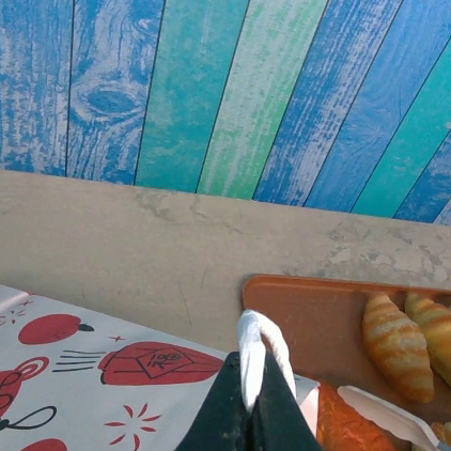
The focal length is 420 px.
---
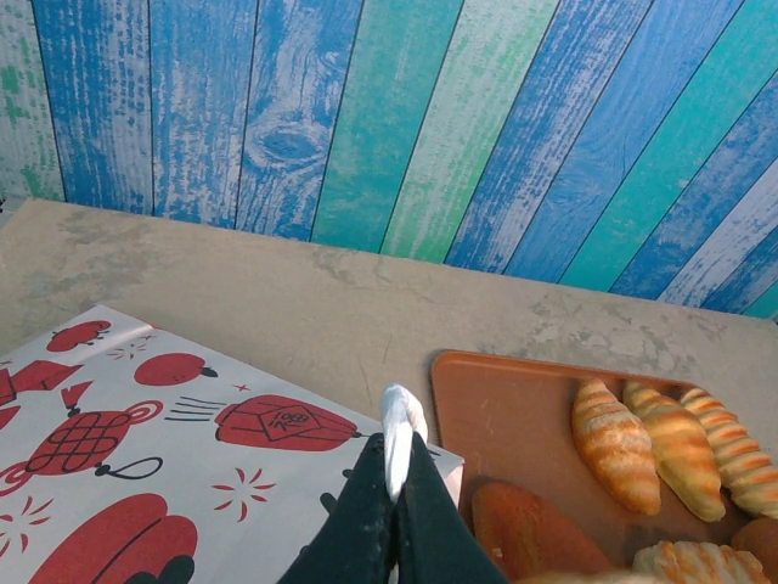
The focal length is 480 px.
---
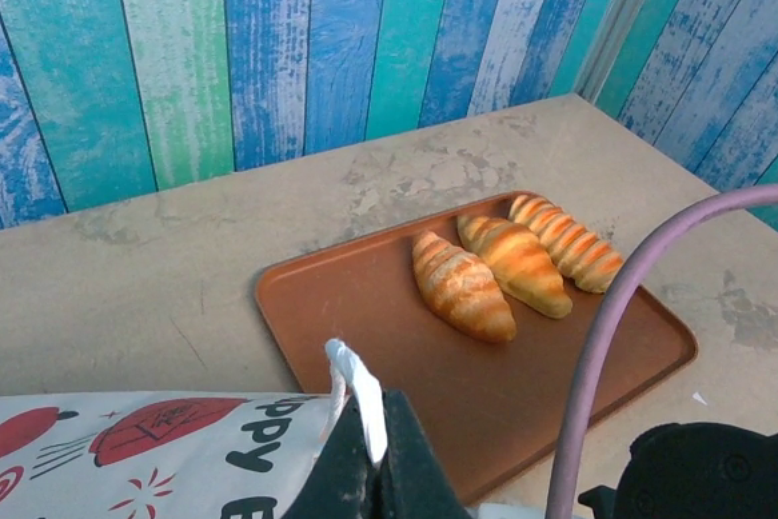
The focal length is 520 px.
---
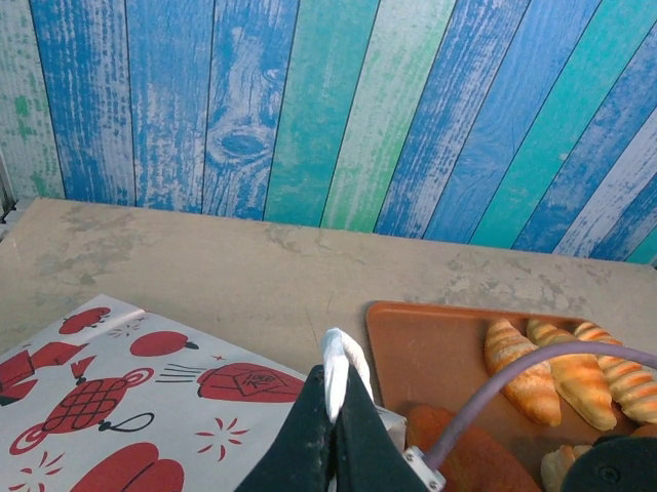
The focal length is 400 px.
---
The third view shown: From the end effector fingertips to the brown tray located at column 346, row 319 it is 0.39 meters.
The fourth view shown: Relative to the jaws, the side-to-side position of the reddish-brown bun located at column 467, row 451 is 0.12 meters right.
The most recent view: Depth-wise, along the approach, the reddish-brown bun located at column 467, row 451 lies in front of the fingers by 0.17 meters.
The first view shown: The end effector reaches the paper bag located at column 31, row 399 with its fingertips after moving 0.12 meters left, 0.11 meters down and 0.09 meters forward.
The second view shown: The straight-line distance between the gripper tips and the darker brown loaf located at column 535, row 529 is 0.32 meters.
